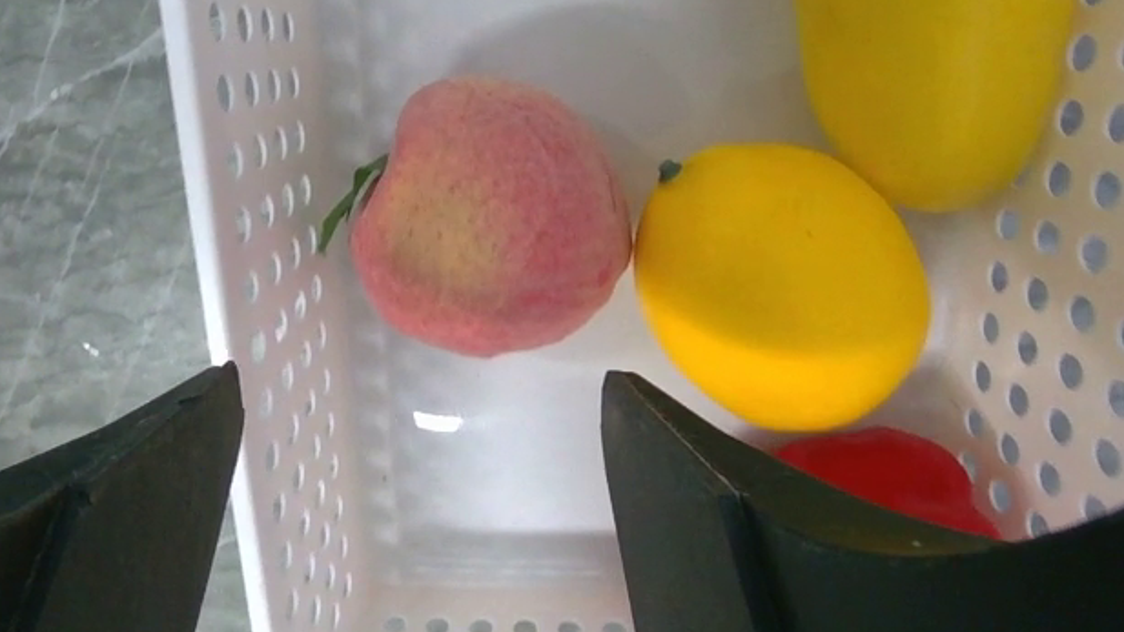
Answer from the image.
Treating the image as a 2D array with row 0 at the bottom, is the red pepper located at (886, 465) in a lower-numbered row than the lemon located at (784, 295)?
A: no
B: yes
B
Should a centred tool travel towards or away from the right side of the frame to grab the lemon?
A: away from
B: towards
B
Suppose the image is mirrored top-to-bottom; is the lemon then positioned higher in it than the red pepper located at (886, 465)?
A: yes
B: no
B
